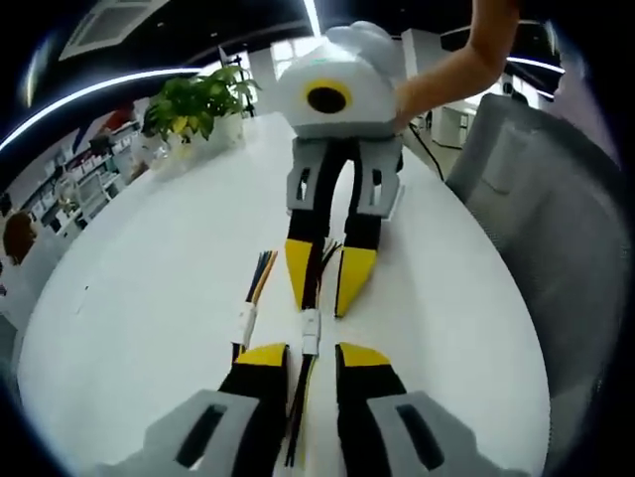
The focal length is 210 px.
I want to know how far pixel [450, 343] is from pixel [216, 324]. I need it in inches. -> 6.8 in
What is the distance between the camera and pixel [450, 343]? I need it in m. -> 0.109 m
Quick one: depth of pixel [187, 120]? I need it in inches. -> 17.0 in
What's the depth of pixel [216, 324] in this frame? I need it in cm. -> 14.5 cm
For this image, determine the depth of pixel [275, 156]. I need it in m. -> 0.433 m
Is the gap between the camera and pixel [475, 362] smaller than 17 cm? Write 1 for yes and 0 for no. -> 1
